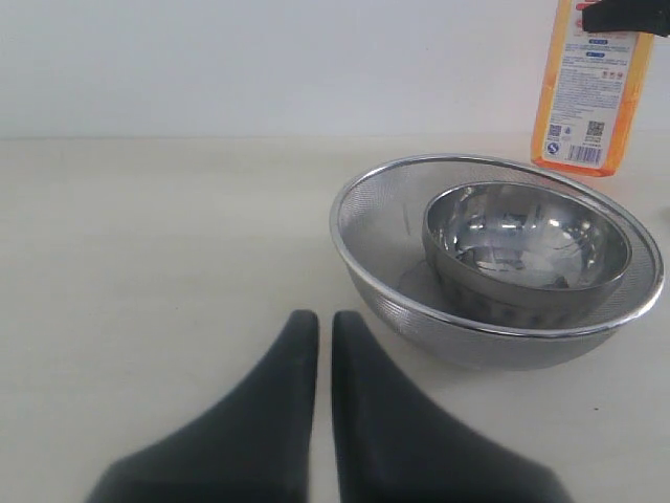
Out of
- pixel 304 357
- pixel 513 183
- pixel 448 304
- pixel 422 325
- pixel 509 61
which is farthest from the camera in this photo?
pixel 509 61

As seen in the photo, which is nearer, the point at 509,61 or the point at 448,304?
the point at 448,304

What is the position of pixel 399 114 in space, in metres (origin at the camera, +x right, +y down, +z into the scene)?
(0.087, -0.147, 0.671)

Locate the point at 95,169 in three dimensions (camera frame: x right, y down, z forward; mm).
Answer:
(-263, -65, 576)

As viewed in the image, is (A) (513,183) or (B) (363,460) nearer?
(B) (363,460)

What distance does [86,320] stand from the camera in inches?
15.03

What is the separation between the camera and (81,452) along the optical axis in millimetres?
296

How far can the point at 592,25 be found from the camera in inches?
15.53

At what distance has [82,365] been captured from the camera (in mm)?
347

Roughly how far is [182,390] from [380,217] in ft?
0.669

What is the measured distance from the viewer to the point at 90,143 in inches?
24.82

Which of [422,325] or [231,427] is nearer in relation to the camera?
[231,427]

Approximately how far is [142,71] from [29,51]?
0.116m

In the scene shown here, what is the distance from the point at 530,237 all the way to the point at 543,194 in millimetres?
36

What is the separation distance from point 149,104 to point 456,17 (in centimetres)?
37.8

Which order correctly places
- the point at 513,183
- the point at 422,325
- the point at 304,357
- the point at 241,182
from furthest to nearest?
the point at 241,182, the point at 513,183, the point at 422,325, the point at 304,357

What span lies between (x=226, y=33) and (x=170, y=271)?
29.8cm

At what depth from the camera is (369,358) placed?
91 millimetres

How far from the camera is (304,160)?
0.609 m

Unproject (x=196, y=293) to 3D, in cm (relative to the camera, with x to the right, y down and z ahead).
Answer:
(-10.8, 5.2, 40.8)

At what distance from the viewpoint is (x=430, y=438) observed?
64 mm

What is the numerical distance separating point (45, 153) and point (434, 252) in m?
0.486

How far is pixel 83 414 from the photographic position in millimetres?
316
